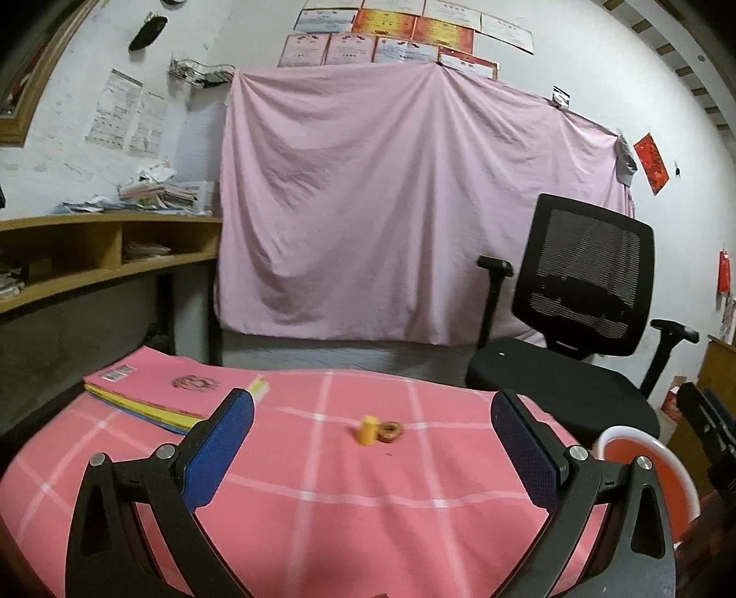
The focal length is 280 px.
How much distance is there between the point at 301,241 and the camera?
97.9 cm

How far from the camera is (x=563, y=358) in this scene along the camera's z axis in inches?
25.62

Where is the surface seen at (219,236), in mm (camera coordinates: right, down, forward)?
(-557, -278, 920)

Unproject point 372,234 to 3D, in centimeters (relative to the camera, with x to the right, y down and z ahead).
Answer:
(1.1, -27.1, 98.5)

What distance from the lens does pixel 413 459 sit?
231mm

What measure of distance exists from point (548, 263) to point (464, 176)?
44.2 centimetres

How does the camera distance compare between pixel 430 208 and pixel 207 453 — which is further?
pixel 430 208

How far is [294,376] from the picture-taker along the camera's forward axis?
35.2cm

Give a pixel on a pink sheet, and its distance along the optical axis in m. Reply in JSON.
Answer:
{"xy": [391, 207], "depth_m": 0.964}

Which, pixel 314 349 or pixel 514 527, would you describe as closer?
pixel 514 527

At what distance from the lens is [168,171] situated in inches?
32.62

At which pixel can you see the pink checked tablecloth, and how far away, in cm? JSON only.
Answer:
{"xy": [321, 506], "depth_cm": 16.8}

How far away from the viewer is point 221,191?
34.46 inches

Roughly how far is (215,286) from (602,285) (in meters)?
1.34

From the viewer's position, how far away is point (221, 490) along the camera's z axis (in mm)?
157

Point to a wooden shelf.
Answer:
(92, 257)

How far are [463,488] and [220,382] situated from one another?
283mm

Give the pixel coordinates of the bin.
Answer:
(663, 465)

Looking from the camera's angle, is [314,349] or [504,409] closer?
[504,409]

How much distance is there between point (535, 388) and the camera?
0.47 m

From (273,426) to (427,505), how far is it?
160 mm

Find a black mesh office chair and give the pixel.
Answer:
[584, 294]
